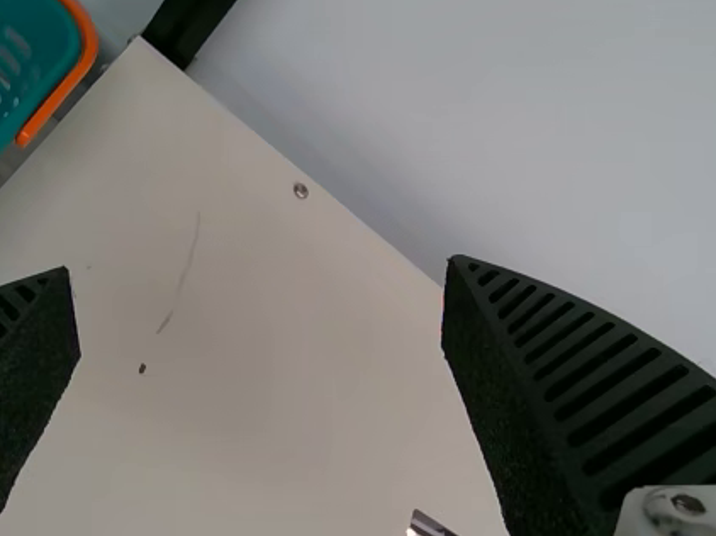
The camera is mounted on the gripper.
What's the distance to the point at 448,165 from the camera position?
Its depth is about 57.2 cm.
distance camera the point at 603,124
51.2 cm, roughly.
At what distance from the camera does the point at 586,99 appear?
50.0 cm from the camera.
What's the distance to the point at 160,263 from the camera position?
The depth is 43.5 cm.
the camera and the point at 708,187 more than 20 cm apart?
yes
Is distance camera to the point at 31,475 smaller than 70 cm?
yes
